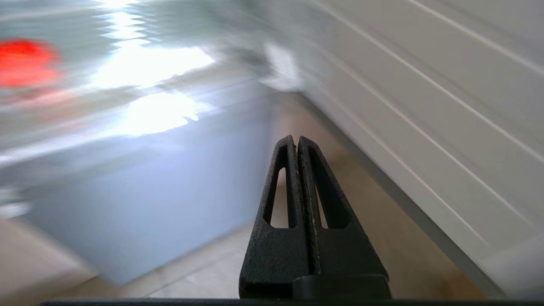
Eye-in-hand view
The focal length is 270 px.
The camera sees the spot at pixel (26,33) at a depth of 16.2 in.
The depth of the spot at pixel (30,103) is 18.5 in.
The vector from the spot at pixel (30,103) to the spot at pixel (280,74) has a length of 17.2 in.
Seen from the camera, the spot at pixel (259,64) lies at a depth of 22.5 in.
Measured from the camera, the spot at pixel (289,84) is 19.4 in away.
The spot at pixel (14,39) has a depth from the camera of 15.2 in.
